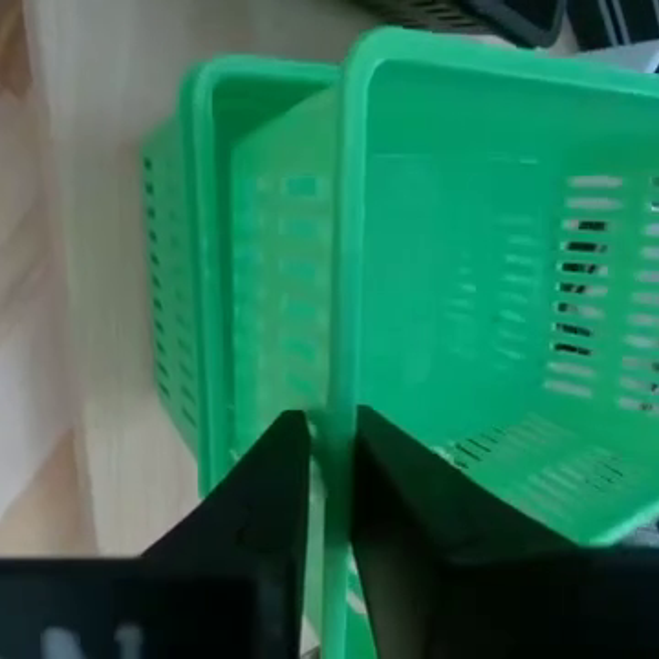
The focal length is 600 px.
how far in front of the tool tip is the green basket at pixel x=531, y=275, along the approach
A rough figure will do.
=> 0.12 m
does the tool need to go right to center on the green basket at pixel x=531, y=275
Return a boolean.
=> true
